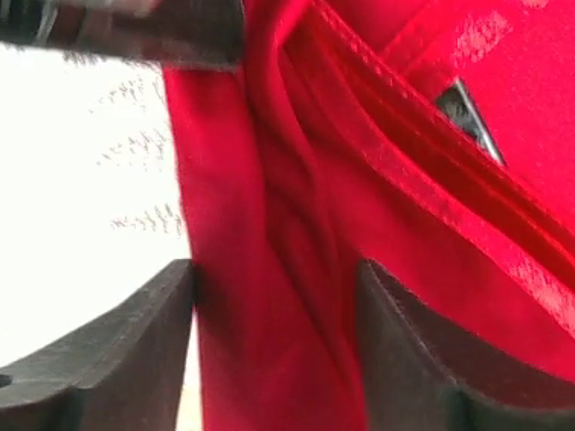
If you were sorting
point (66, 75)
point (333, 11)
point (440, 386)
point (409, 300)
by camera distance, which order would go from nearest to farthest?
point (440, 386) < point (409, 300) < point (333, 11) < point (66, 75)

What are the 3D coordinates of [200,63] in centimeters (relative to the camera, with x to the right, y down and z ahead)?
(-1.7, -3.0, 11.9)

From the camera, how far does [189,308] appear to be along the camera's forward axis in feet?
0.47

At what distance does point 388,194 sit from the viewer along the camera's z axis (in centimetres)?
14.7

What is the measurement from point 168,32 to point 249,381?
88 millimetres

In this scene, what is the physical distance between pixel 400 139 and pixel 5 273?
5.03 inches

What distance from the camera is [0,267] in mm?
185

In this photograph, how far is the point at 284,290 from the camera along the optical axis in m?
0.15

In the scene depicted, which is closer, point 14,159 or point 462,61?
point 462,61

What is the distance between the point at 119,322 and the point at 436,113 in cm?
8.2

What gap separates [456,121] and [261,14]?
52 mm

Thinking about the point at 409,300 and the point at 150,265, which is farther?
the point at 150,265

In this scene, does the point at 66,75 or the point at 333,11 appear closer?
the point at 333,11

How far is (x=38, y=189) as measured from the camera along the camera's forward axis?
0.574 feet

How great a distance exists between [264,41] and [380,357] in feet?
0.24

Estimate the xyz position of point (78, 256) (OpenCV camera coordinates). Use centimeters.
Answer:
(-6.2, 1.2, 17.8)

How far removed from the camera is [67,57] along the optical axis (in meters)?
0.16

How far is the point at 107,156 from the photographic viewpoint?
0.17m

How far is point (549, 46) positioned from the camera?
0.439 feet

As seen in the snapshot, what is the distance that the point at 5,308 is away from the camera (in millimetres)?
188

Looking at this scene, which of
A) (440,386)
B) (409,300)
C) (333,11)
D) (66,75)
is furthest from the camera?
(66,75)

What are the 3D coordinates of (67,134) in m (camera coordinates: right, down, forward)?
(-0.063, -0.023, 0.169)

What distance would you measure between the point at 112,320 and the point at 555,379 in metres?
0.07
